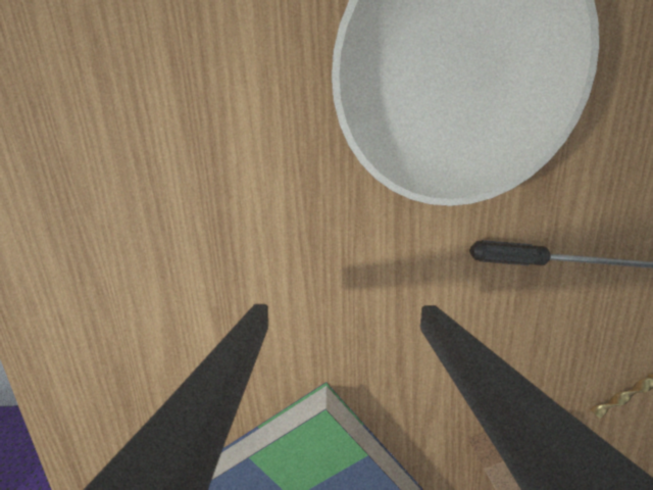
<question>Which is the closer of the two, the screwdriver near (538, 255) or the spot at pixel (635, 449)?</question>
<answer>The screwdriver near (538, 255).</answer>
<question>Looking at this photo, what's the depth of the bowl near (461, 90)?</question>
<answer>Approximately 13.8 cm.</answer>
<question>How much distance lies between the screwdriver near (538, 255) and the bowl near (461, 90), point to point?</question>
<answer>Approximately 9.3 cm.</answer>
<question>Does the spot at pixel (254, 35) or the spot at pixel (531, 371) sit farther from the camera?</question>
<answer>The spot at pixel (531, 371).</answer>
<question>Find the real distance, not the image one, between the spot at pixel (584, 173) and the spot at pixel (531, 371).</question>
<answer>Approximately 12.2 cm.</answer>
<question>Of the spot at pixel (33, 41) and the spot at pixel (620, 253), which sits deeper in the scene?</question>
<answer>The spot at pixel (620, 253).</answer>
